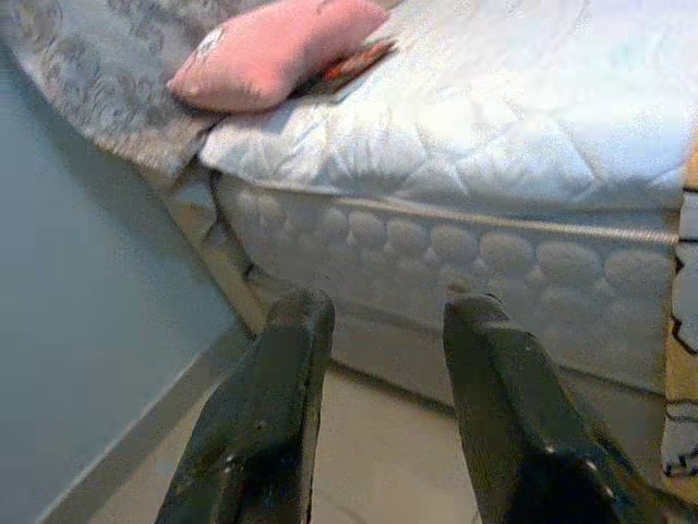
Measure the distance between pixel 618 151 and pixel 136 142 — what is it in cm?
75.2

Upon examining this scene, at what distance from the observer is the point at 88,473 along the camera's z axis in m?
0.980

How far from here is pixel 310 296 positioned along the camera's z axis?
9.5cm

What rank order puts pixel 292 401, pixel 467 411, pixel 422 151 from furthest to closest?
pixel 422 151
pixel 467 411
pixel 292 401

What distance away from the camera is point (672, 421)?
482 millimetres

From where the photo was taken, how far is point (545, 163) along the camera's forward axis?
455 millimetres

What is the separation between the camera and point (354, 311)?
83.9cm

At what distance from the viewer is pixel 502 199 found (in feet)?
1.617

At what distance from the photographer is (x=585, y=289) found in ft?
1.601

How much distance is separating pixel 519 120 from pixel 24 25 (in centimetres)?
76.9

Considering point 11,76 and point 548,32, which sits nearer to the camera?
point 548,32

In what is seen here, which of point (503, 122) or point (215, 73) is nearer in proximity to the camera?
point (503, 122)

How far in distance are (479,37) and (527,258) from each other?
0.410 metres

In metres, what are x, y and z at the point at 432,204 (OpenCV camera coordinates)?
(0.098, -0.072, 0.565)

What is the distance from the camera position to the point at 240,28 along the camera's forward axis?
77.7 centimetres

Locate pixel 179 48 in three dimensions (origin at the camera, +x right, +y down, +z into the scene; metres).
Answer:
(-0.337, -0.408, 0.849)

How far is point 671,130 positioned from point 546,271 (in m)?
0.182

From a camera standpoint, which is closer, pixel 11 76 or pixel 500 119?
pixel 500 119

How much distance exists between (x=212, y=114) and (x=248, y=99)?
0.506ft

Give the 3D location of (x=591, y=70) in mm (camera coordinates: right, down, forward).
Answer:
(268, -216, 502)

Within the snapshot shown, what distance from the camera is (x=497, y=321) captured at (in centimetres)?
8.2

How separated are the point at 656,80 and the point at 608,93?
1.63 inches

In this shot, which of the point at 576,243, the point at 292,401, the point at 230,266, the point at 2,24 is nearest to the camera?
the point at 292,401
